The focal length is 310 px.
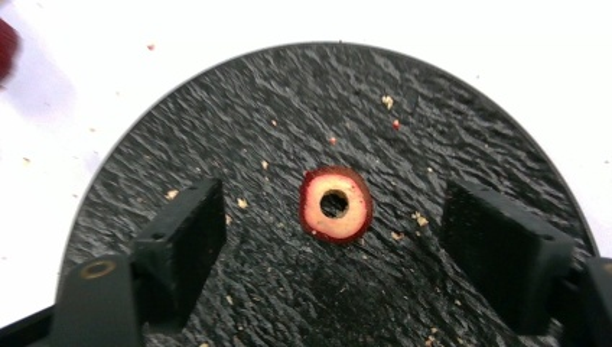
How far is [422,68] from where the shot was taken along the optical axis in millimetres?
130

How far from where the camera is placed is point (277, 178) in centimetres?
14.1

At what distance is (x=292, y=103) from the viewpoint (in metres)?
0.141

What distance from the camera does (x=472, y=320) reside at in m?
0.119

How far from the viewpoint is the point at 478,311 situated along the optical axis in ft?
0.392

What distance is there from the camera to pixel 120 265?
6.3cm

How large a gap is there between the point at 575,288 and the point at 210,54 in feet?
0.571

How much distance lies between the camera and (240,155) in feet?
0.468

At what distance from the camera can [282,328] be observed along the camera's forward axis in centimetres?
13.0

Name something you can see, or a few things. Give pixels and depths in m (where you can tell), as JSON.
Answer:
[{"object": "plate", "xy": [433, 145], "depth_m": 0.130}, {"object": "red fruit ring", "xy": [335, 203]}]

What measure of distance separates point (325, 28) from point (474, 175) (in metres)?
0.104

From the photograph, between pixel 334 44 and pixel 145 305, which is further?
pixel 334 44

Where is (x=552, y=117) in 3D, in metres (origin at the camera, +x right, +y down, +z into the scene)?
(0.112, -0.025, 0.142)

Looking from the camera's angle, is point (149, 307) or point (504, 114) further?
point (504, 114)

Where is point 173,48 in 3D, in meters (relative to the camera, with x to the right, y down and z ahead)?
(-0.073, -0.069, 0.173)

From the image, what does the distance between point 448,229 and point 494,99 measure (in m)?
0.085

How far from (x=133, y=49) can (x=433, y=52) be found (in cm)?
16.2

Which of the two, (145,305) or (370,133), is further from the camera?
(370,133)
